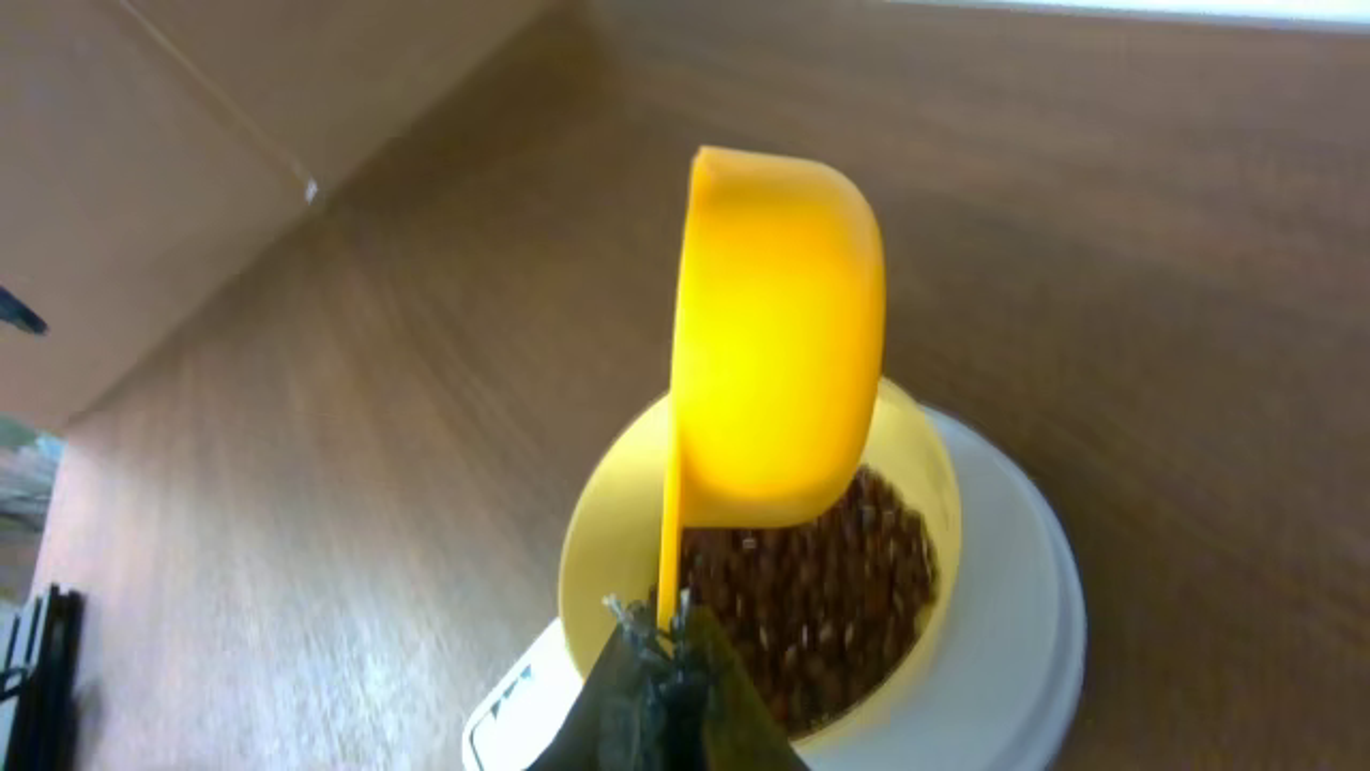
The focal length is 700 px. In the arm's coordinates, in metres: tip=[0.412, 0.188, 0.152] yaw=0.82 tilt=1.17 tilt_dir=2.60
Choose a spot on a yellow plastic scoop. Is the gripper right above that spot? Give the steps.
Yellow plastic scoop: pixel (778, 350)
Where the gripper would land: below the picture
Gap right in the picture ≈ 0.020 m
Gap up in the picture ≈ 0.042 m
Picture right, in the arm's axes = (cos(yaw), sin(yaw)) = (cos(0.82), sin(0.82)) = (0.682, 0.731)
Picture up, in the arm's axes = (-sin(yaw), cos(yaw)) = (-0.731, 0.682)
Move = gap right × picture right + gap up × picture up = 0.020 × (0.682, 0.731) + 0.042 × (-0.731, 0.682) = (-0.017, 0.043) m
Goal = tip + move = (0.412, 0.188) + (-0.017, 0.043) = (0.395, 0.231) m
Length of the move = √((-0.017)² + 0.043²) = 0.046 m
Lined up (within 0.02 m)? 0.046 ≥ 0.02, so no
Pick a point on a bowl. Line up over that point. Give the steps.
Bowl: pixel (611, 545)
Where the gripper would land: below the picture
Gap right in the picture ≈ -0.071 m
Gap up in the picture ≈ 0.072 m
Picture right, in the arm's axes = (cos(yaw), sin(yaw)) = (cos(0.82), sin(0.82)) = (0.682, 0.731)
Picture up, in the arm's axes = (-sin(yaw), cos(yaw)) = (-0.731, 0.682)
Move = gap right × picture right + gap up × picture up = -0.071 × (0.682, 0.731) + 0.072 × (-0.731, 0.682) = (-0.101, -0.003) m
Goal = tip + move = (0.412, 0.188) + (-0.101, -0.003) = (0.311, 0.185) m
Length of the move = √((-0.101)² + (-0.003)²) = 0.101 m
Lined up before the move (within 0.02 m)? 0.101 ≥ 0.02, so no
